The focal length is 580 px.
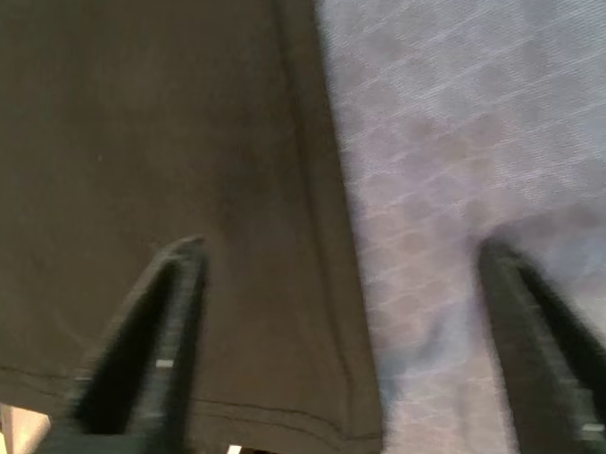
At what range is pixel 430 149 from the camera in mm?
117

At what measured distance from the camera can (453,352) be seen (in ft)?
0.470

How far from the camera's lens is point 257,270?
148mm

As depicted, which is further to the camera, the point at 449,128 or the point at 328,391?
the point at 328,391

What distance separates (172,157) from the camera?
0.448 ft

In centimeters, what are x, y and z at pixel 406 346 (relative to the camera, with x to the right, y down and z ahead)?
(2.7, 3.1, 14.8)

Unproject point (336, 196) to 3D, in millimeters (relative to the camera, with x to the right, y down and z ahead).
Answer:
(8, -7, 129)

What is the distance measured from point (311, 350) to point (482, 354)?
4.5 cm

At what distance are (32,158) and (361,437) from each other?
12.3 centimetres

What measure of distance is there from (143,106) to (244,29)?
0.032 metres

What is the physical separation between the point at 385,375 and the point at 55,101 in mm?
109

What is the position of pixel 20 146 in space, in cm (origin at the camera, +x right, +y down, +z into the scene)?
(-7.3, -2.1, 14.8)

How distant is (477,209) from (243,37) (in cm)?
5.9

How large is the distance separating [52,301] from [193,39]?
10.1cm

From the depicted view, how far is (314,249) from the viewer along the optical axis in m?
0.138

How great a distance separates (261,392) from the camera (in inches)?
6.94

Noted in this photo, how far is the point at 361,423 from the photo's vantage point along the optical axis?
0.558 ft

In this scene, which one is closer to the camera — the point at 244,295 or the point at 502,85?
the point at 502,85

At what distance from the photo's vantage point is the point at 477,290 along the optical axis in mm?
130

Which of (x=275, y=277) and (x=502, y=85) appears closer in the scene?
(x=502, y=85)

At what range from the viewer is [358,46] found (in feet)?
0.365
